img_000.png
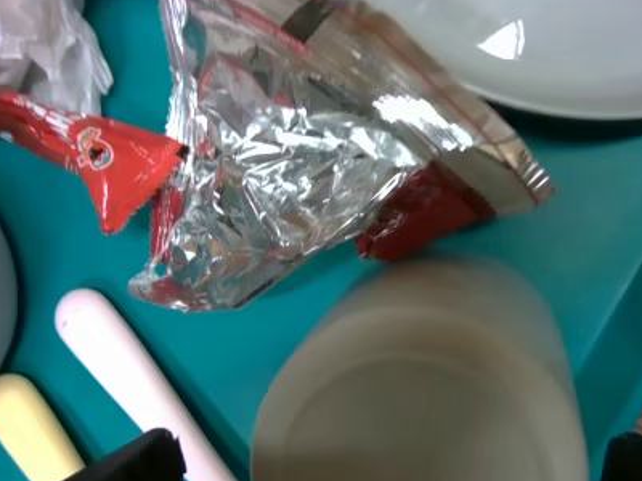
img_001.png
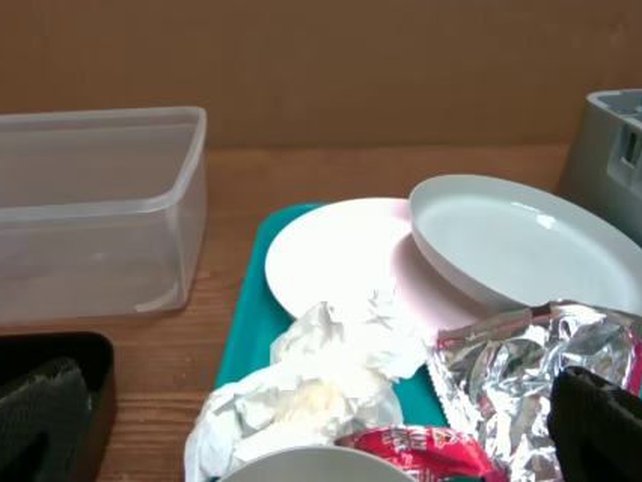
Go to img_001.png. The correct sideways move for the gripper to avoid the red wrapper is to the left.
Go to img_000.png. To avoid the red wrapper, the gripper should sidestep right.
